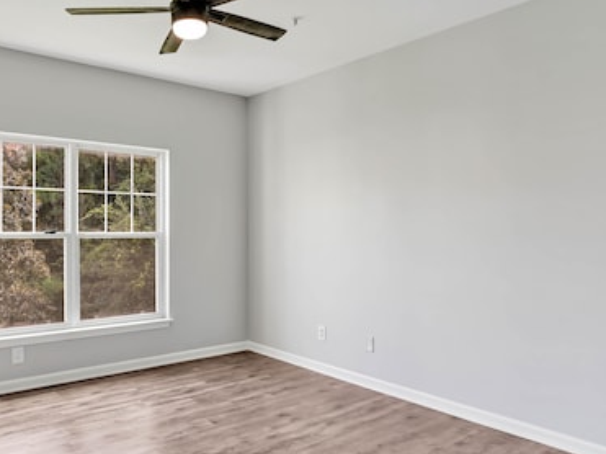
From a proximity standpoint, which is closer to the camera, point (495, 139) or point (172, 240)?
point (495, 139)

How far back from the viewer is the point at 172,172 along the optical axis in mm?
4937

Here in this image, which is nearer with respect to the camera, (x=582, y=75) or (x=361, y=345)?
(x=582, y=75)

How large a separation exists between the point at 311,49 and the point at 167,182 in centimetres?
184

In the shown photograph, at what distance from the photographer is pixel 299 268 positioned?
5.03m

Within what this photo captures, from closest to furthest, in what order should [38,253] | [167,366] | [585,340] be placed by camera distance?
[585,340] → [38,253] → [167,366]

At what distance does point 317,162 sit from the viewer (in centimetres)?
487

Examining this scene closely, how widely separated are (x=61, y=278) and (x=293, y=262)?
2187 millimetres

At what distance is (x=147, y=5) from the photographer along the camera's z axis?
3.27m

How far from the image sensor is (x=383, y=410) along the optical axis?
12.6ft

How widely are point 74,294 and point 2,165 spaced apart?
1239 mm

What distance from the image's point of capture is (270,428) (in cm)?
339

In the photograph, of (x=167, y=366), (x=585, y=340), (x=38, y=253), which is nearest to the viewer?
(x=585, y=340)

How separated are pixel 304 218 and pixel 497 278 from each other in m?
1.87

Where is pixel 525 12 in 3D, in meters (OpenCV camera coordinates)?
(1.36, -1.35, 3.57)

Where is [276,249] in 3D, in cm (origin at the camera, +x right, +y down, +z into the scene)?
(-29, 23, 527)

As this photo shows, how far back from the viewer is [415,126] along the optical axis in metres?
4.14

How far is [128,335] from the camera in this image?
4.56 meters

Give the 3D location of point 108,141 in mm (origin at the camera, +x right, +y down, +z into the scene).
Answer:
(-1757, -776, 4448)

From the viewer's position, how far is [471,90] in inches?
151

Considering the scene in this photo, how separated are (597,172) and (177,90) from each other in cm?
351

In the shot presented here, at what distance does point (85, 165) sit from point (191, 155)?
1099mm

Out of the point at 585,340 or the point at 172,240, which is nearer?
the point at 585,340
